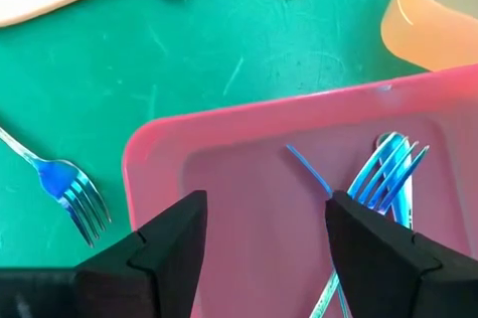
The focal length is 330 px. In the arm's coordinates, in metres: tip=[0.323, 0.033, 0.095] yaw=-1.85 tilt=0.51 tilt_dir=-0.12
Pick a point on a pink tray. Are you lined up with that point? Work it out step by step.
Pink tray: at (210, 148)
Spot straight below the gripper: (267, 202)
Offset right in the image ≈ -0.036 m
Offset up in the image ≈ 0.033 m
Image right, in the arm's axes = (cos(yaw), sin(yaw)) = (cos(-1.85), sin(-1.85)) = (-0.276, -0.961)
Image up, in the arm's axes = (-sin(yaw), cos(yaw)) = (0.961, -0.276)
Move = offset right · image right + offset up · image up = -0.036 · (-0.276, -0.961) + 0.033 · (0.961, -0.276) = (0.042, 0.025) m
Goal = tip + move = (0.323, 0.033) + (0.042, 0.025) = (0.365, 0.058) m
Distance to move = √(0.042² + 0.025²) = 0.049 m
Lined up (within 0.02 m)? 0.049 ≥ 0.02, so no
